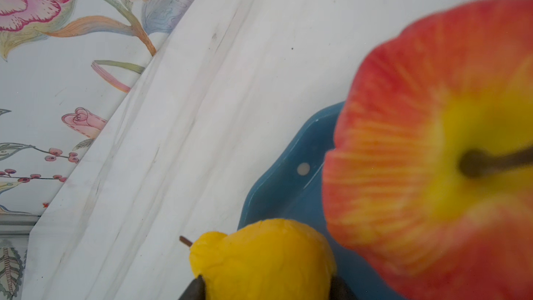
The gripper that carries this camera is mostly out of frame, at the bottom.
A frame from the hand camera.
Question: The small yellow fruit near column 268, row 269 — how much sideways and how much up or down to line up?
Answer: left by 0.0cm / up by 2.3cm

